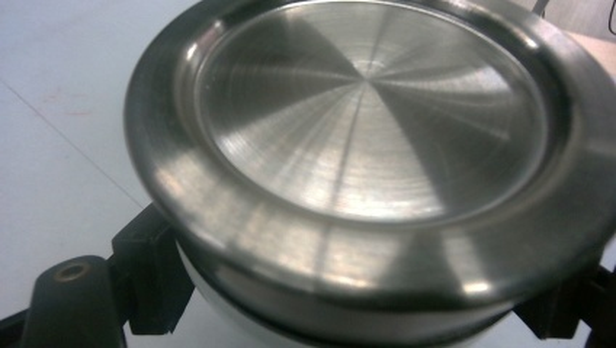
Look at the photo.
[request] Could you estimate how far point (39, 103) is from the camera?
A. 17.0 inches B. 51.6 inches C. 9.8 inches D. 29.7 inches
[reply] C
[request] Could you estimate how far point (118, 90) is from the camera?
A. 4.7 inches B. 10.1 inches
[reply] B
[request] Could you estimate how far point (182, 290) is from the camera?
A. 5.6 inches B. 3.3 inches C. 9.5 inches
[reply] B
[request] Could you estimate how far point (121, 87) is from the camera?
A. 7.2 inches B. 14.6 inches C. 5.0 inches D. 10.2 inches
[reply] D
[request] Could you estimate how far point (146, 21) is from the camera?
A. 27.3 inches B. 18.7 inches C. 12.9 inches
[reply] C
